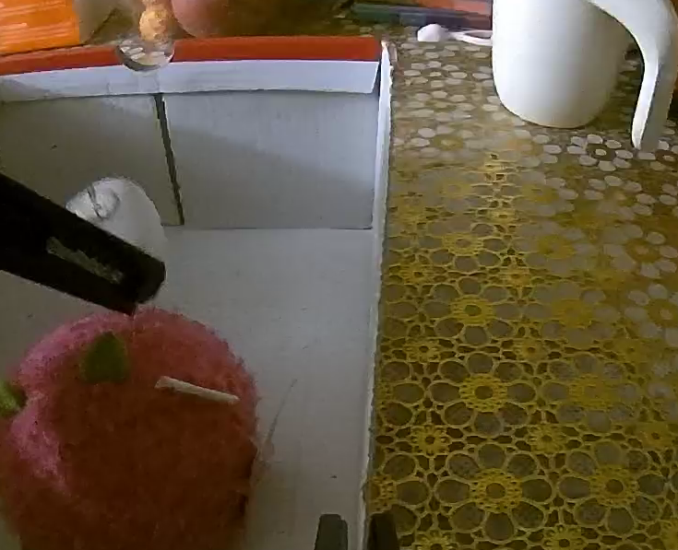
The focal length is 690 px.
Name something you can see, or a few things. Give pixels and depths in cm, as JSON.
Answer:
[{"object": "patterned tablecloth", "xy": [591, 352], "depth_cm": 29.2}]

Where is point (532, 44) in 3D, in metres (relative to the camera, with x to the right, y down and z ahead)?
(0.114, -0.141, 0.389)

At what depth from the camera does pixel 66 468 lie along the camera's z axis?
179 millimetres

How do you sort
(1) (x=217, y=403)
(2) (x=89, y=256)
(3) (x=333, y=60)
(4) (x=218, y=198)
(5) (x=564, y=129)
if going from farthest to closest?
(5) (x=564, y=129) → (4) (x=218, y=198) → (3) (x=333, y=60) → (1) (x=217, y=403) → (2) (x=89, y=256)

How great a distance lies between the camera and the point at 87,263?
176mm

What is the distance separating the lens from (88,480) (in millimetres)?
178

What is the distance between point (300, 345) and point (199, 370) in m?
0.09

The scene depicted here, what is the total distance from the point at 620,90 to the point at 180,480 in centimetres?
40.4

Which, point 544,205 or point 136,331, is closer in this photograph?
point 136,331

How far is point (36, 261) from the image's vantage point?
0.544 ft

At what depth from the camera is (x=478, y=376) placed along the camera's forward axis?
0.28 m

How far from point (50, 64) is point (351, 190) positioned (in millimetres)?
155

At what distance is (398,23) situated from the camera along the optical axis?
529 millimetres

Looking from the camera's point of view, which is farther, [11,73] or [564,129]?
[564,129]

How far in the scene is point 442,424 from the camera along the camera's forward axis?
268 mm

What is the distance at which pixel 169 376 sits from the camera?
195 millimetres

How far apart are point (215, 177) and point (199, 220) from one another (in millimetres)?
29

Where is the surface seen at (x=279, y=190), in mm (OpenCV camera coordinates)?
(-29, -41, 331)
